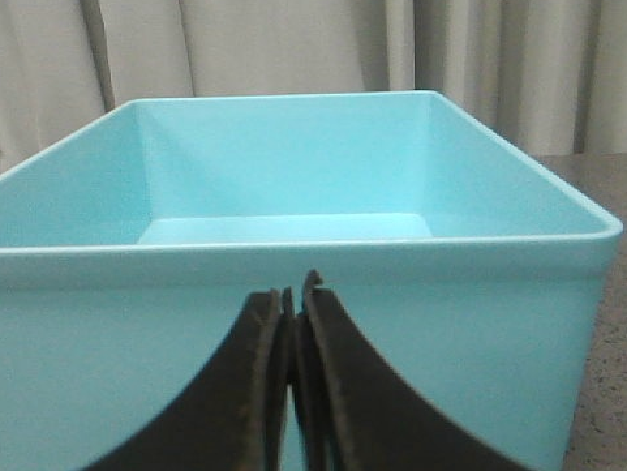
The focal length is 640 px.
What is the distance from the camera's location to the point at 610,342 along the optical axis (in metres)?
0.34

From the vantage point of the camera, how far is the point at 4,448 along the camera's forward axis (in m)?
0.24

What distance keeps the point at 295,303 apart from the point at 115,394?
73 millimetres

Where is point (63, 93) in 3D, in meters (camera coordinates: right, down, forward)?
(-0.258, -0.146, 0.644)

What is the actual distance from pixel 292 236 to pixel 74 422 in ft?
0.88

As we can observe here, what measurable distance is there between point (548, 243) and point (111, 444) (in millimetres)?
164

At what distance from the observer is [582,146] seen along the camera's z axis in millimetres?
744

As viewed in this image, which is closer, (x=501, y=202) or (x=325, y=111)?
(x=501, y=202)

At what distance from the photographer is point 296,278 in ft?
0.67

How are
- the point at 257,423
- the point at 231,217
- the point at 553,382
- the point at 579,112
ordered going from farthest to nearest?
the point at 579,112 → the point at 231,217 → the point at 553,382 → the point at 257,423

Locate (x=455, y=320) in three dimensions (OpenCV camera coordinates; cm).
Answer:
(4.6, 2.7, 21.1)

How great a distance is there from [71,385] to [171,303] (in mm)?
50

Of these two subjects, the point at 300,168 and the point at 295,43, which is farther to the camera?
the point at 295,43

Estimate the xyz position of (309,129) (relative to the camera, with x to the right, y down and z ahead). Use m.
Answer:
(-0.003, -0.083, 0.497)

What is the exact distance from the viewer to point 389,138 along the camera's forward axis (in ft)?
1.64

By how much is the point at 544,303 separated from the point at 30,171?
24.5 cm

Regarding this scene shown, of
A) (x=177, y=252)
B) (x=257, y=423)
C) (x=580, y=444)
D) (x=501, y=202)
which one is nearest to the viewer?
(x=257, y=423)

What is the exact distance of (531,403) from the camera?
0.23 metres

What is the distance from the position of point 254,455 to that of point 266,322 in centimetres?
4.0

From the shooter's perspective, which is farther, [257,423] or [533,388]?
[533,388]

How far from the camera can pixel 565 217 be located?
0.773 ft

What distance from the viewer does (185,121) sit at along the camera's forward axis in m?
0.49

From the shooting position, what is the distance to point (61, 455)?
9.33 inches
